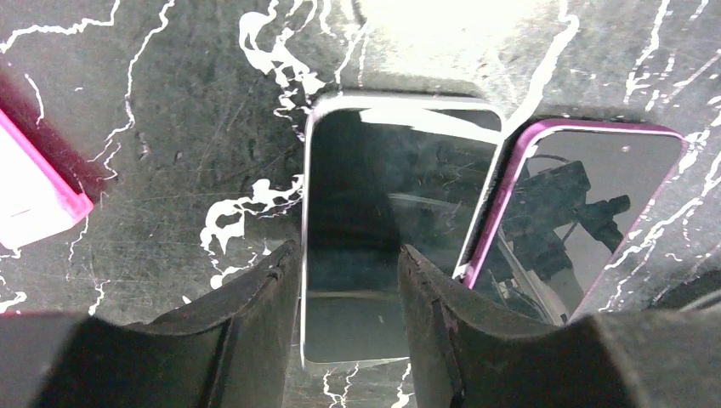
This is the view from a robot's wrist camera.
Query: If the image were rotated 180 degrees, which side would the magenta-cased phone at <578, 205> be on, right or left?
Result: left
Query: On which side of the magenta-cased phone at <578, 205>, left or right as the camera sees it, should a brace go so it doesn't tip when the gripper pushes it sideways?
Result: right
